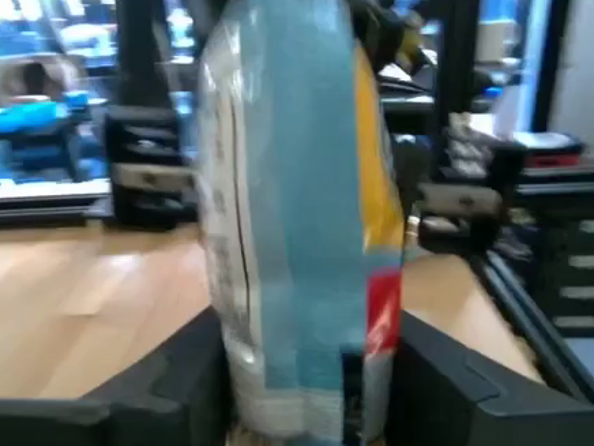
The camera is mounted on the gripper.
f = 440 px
How far are the surface at column 56, row 131 and the surface at column 127, row 344 from each other (cm)?
Answer: 197.1 cm
Is the camera closer to the surface at column 33, row 108 than to the surface at column 560, row 187?
Answer: no
Estimate how far from the lens the surface at column 450, row 288 is. (in cm)
Answer: 38.9 cm
Can you see whether the surface at column 127, row 344 or the surface at column 56, row 131 is farther from the camera?
Answer: the surface at column 56, row 131
The surface at column 480, row 48 closer than the surface at column 44, row 109?
Answer: yes
